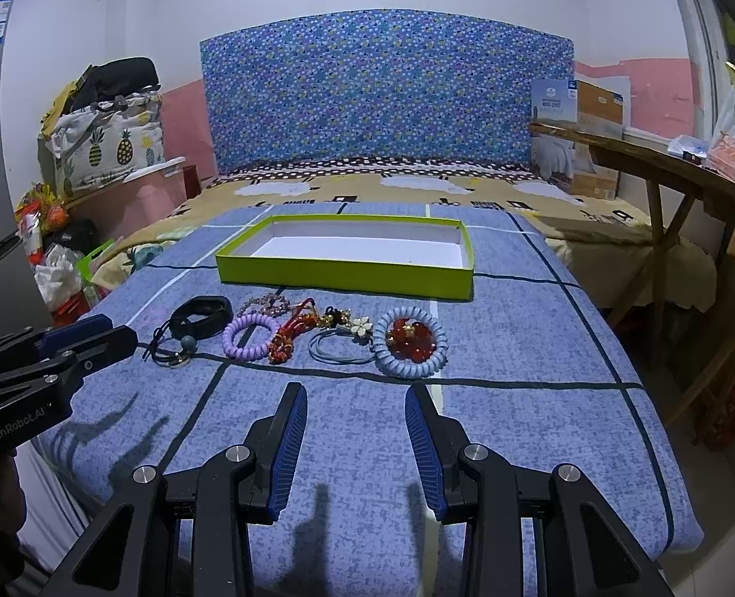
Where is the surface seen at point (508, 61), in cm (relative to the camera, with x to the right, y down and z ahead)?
(72.0, -119.8, 116.2)

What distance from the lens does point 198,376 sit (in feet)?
0.696

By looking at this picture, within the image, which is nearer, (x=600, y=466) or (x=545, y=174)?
(x=600, y=466)

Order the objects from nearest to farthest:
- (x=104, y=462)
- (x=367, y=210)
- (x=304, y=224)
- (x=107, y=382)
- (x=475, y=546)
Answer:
1. (x=475, y=546)
2. (x=104, y=462)
3. (x=107, y=382)
4. (x=304, y=224)
5. (x=367, y=210)

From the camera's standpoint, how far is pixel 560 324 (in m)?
0.263

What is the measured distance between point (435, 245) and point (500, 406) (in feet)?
0.868

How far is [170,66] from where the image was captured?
1.181m

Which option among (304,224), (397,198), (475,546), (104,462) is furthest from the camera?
(397,198)

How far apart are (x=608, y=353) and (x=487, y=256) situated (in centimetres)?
20.4

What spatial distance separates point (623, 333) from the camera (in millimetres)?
706

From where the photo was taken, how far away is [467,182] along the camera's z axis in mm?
1157

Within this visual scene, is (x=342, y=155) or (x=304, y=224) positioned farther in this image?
(x=342, y=155)

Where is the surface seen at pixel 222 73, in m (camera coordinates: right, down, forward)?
(-0.737, -1.196, 1.242)

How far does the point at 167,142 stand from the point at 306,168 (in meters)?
0.884

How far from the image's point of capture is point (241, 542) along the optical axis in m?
0.047

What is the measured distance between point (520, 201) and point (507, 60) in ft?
3.060

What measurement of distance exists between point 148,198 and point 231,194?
34.2 centimetres

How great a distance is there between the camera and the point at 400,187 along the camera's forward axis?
105.9cm

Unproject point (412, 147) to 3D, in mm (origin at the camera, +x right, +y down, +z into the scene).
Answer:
(228, -755, 1461)

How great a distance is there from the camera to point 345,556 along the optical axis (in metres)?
0.111

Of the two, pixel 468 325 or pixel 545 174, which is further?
pixel 545 174

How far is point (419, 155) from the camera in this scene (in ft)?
4.863

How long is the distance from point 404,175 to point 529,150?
29.91 inches
